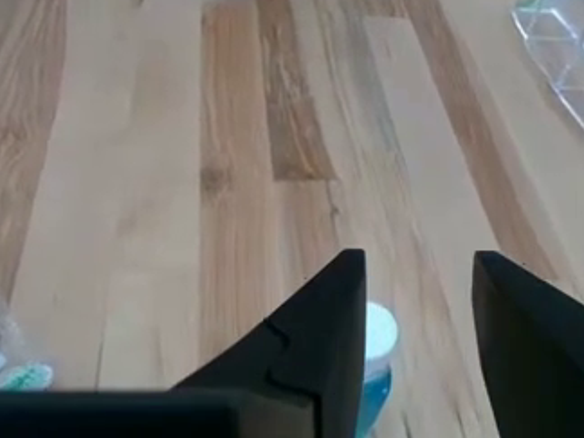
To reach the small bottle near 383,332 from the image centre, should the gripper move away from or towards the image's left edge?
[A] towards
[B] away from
B
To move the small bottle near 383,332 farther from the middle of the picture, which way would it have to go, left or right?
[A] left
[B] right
B
